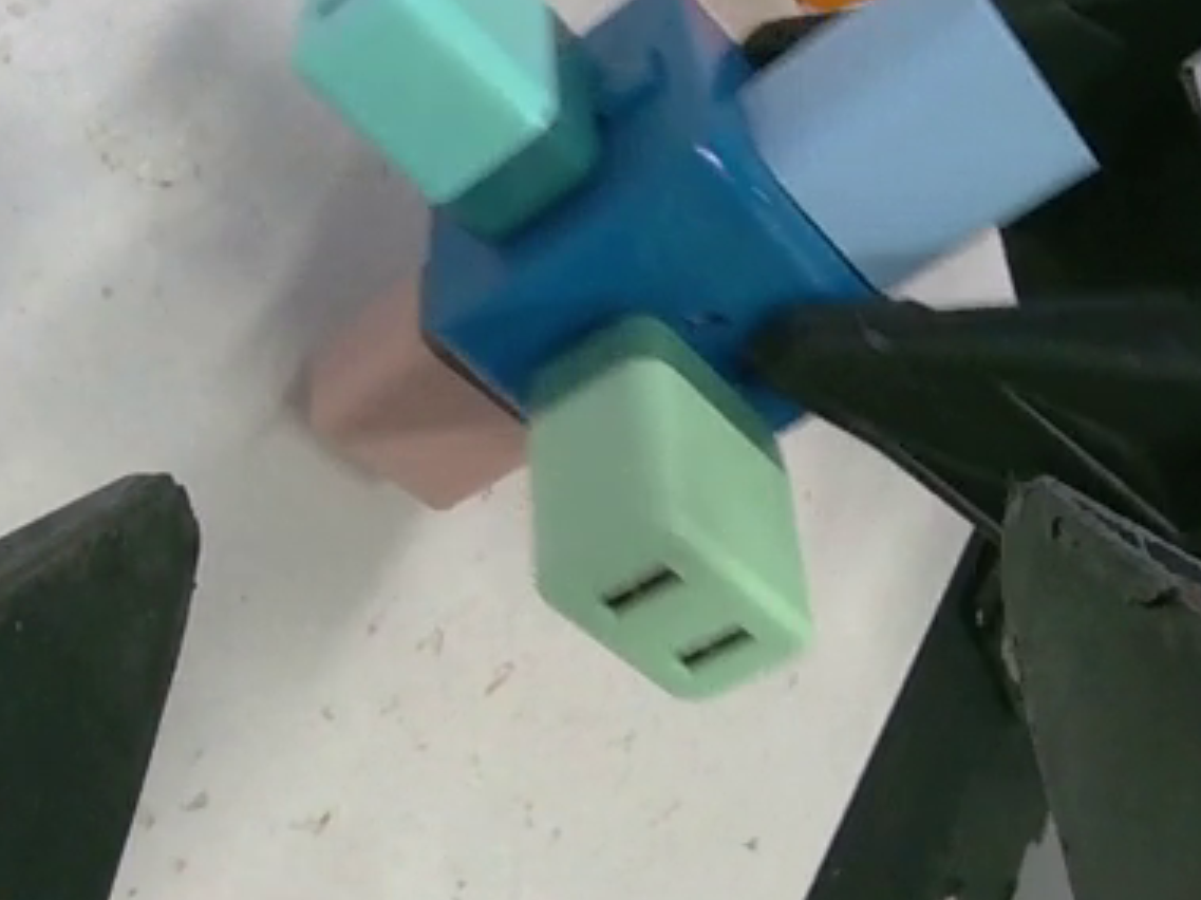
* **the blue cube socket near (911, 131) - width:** 1.6 inches
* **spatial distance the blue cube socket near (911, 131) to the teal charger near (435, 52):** 2.9 inches
